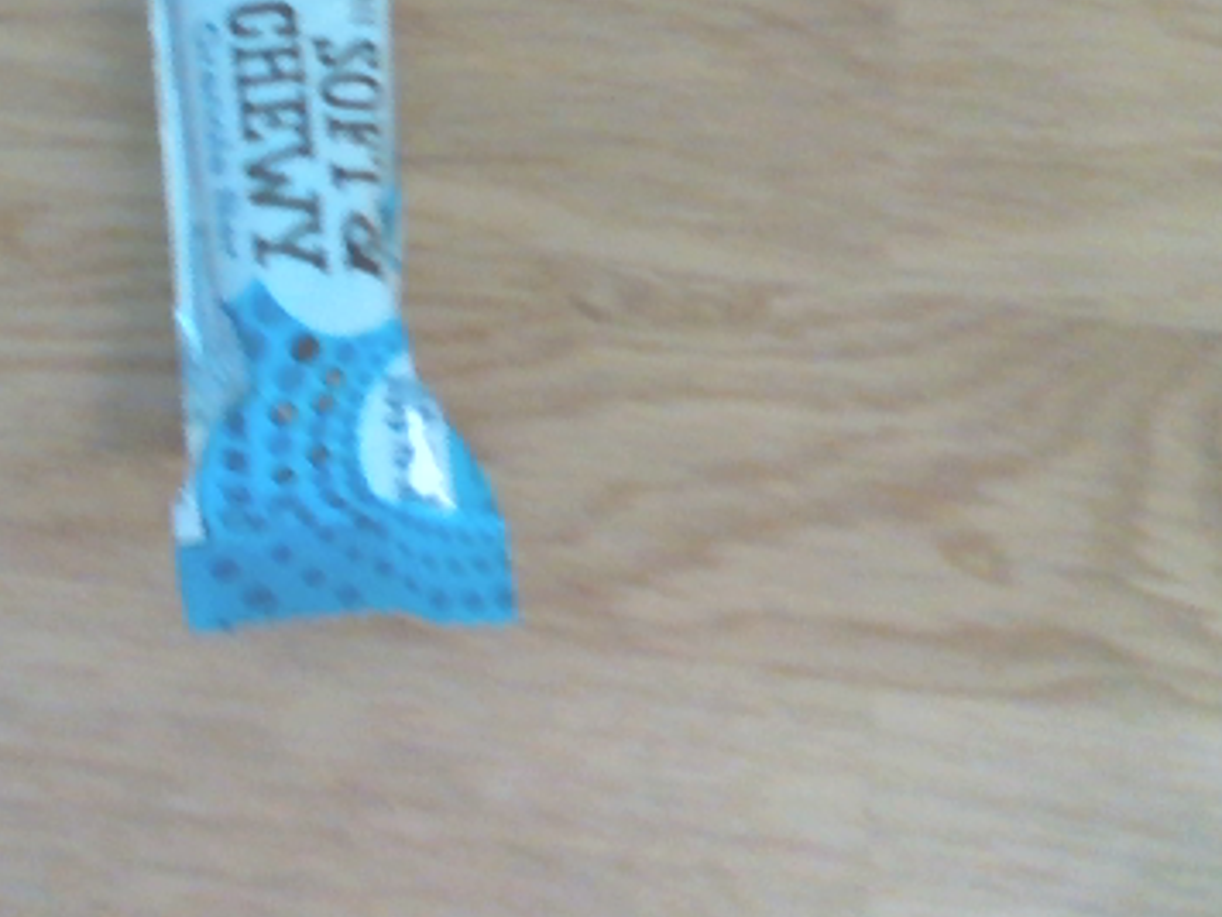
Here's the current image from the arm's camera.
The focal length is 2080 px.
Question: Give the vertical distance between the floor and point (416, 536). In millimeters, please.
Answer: It's 22 mm up.

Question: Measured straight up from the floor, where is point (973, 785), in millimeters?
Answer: It's 0 mm up.

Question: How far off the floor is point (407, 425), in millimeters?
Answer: It's 21 mm up.

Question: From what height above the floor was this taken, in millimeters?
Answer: It's 271 mm up.

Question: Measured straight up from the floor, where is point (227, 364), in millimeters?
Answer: Its height is 18 mm.

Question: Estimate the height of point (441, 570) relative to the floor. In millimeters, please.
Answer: Its height is 22 mm.

